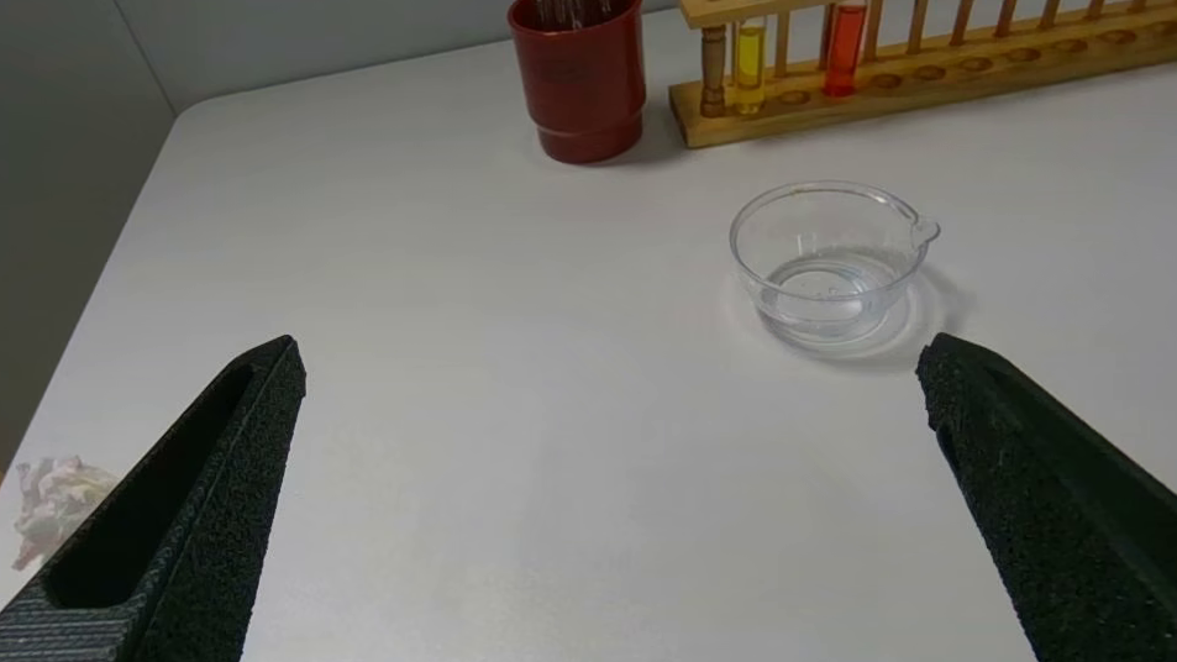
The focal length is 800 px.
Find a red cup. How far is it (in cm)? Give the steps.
Location: (581, 64)
Endpoints: (521, 73), (642, 68)
Apparent size = √((642 - 521)² + (73 - 68)²) = 121 px
Physical size ≈ 7.3 cm
Distance from the camera = focal length × physical size / apparent size = 800 × 7.3 / 121 = 48.3 cm
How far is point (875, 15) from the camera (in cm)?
47.2
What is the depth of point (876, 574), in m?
0.291
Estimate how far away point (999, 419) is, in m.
0.100
